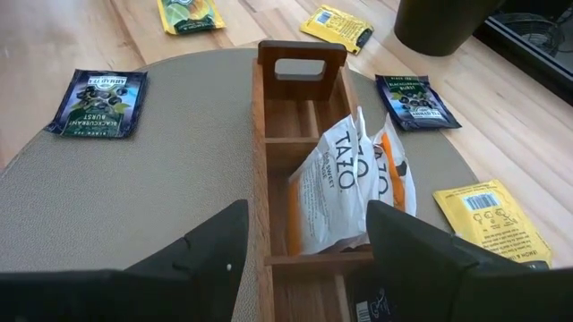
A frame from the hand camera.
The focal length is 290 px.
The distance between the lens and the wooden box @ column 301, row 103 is 26.6 centimeters.
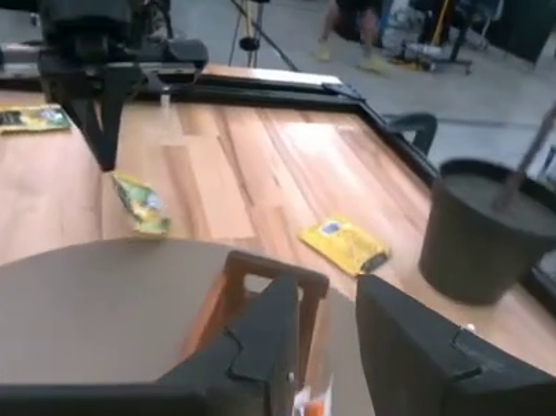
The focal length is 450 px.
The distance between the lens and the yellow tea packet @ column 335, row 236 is 43.8 centimeters.
